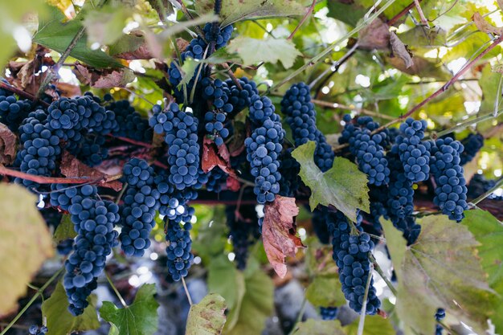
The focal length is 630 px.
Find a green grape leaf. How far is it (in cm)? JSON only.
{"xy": [65, 36], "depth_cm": 81.0}
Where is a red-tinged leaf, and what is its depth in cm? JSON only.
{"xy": [280, 232], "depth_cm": 75.3}
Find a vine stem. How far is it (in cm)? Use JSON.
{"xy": [382, 274], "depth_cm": 76.6}
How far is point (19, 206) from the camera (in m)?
0.567
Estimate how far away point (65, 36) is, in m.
0.810
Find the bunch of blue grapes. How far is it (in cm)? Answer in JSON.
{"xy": [88, 248], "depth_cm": 68.5}
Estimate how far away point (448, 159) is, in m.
0.788
